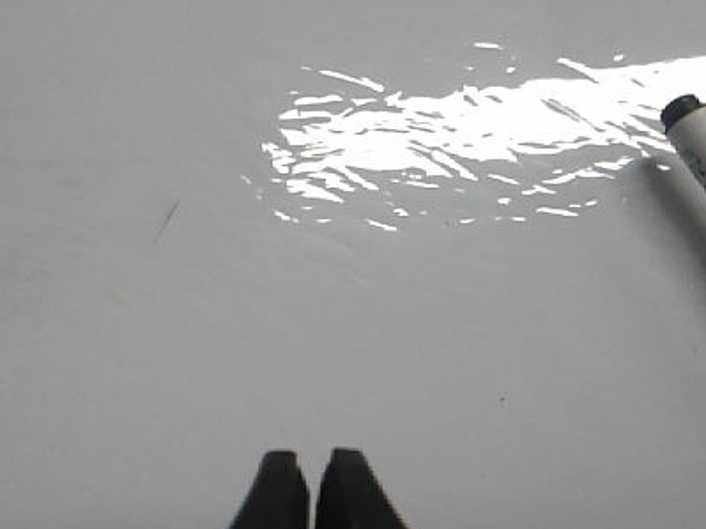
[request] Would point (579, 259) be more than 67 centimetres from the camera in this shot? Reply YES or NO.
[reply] NO.
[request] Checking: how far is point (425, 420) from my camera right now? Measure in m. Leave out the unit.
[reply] 0.265
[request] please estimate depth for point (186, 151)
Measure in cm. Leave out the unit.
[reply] 29.3
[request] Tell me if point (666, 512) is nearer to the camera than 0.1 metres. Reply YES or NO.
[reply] NO.
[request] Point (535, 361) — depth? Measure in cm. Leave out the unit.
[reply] 27.4
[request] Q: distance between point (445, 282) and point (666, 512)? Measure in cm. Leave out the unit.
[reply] 9.3
